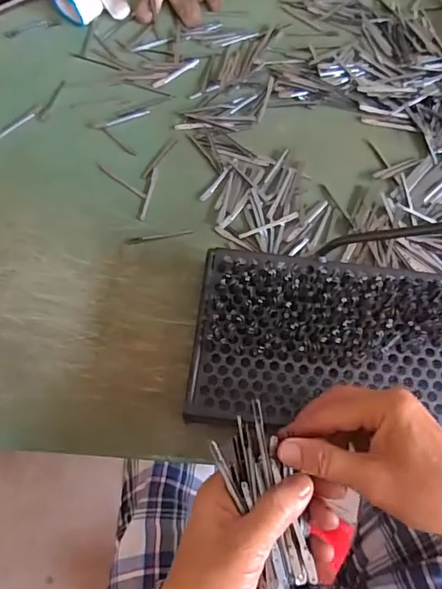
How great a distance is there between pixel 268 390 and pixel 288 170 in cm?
26.3

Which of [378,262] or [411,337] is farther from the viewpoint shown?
[378,262]

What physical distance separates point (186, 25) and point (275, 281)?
406 millimetres

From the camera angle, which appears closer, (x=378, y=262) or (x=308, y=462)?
(x=308, y=462)

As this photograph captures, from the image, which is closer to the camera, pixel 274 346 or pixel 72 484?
pixel 274 346

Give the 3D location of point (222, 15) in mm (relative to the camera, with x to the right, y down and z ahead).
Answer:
(2, -368, 612)

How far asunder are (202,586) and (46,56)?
59.2cm

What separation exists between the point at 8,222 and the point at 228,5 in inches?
15.92

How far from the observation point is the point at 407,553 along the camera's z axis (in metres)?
0.464

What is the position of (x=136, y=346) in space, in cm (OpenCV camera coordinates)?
(-8.1, 4.9, 46.1)

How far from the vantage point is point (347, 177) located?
53.1 centimetres

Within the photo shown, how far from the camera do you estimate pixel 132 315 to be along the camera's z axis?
0.471m

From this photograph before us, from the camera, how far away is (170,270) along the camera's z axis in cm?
48.9

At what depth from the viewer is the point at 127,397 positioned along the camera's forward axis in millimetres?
443

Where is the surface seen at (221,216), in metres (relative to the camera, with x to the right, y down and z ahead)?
(0.001, -0.083, 0.504)

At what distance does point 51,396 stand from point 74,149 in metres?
0.272

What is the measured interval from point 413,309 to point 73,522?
82.3 centimetres

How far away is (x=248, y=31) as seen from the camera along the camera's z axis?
0.603m

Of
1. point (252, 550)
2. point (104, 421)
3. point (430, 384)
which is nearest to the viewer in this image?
point (252, 550)

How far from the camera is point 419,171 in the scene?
0.531 metres

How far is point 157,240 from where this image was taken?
500mm

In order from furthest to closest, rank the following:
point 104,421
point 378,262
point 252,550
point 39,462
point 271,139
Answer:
point 39,462
point 271,139
point 378,262
point 104,421
point 252,550

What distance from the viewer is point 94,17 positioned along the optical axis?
0.605m
